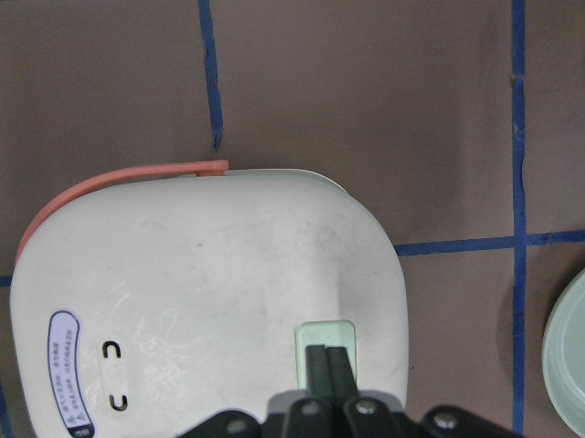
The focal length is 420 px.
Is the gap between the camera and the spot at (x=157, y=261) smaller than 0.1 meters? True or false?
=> false
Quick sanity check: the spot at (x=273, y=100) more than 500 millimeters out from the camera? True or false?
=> false
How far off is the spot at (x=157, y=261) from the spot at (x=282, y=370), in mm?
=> 71 millimeters
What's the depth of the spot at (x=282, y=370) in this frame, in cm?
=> 18.2 centimeters
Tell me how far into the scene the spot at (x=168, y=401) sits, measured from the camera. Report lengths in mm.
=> 185 millimeters
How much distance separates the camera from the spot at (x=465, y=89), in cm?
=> 33.3 centimeters
